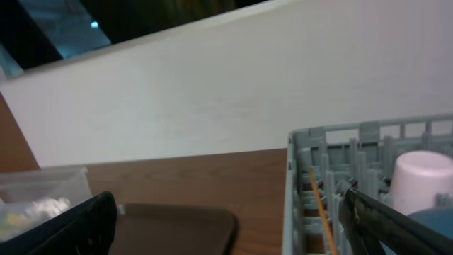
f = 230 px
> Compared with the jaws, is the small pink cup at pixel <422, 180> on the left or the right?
right
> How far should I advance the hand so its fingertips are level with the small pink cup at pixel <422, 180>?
5.5 inches
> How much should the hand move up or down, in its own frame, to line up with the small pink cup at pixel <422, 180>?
down by 3.6 inches
